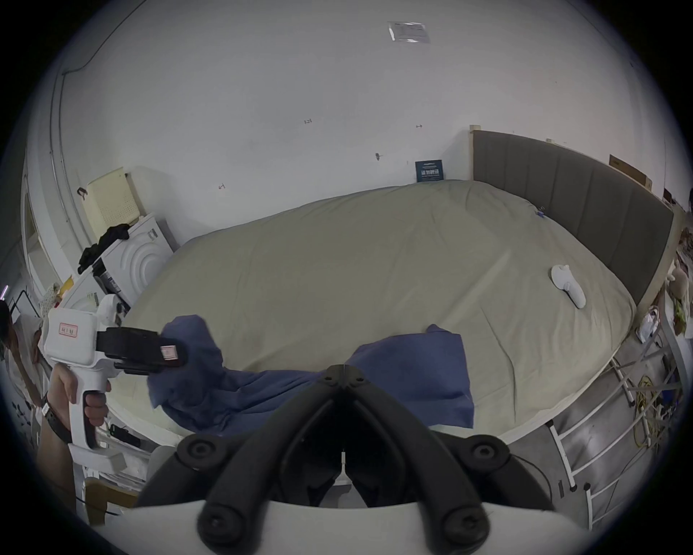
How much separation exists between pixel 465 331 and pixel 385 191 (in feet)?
2.876

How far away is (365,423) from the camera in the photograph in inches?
2.63

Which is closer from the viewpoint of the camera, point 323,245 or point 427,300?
point 427,300

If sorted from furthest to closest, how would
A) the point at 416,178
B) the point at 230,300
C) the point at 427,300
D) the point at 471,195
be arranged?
the point at 416,178
the point at 471,195
the point at 230,300
the point at 427,300

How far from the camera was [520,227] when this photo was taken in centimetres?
50.5

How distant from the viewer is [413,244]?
0.568 meters

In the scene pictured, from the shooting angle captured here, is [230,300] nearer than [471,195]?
Yes

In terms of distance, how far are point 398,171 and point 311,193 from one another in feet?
1.751

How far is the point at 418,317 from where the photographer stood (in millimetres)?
382

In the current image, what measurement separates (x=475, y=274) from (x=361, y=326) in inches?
11.76

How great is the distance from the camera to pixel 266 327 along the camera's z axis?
0.432 m

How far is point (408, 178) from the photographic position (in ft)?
3.622

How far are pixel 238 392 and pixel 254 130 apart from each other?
1243 millimetres

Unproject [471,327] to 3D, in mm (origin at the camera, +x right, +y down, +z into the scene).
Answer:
(235, 92, 332)

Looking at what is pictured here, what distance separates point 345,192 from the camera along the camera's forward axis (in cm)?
115.0

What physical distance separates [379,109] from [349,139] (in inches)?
9.68

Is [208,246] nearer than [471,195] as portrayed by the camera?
No

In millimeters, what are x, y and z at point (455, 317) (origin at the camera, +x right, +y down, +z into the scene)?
(211, 76, 359)

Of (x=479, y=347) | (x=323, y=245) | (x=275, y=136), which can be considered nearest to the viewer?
(x=479, y=347)

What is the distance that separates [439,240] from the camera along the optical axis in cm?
55.5

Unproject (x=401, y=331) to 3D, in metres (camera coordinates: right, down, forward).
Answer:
(0.101, 0.100, 0.365)

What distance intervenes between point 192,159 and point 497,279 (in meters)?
1.640

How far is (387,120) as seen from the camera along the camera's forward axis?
897mm
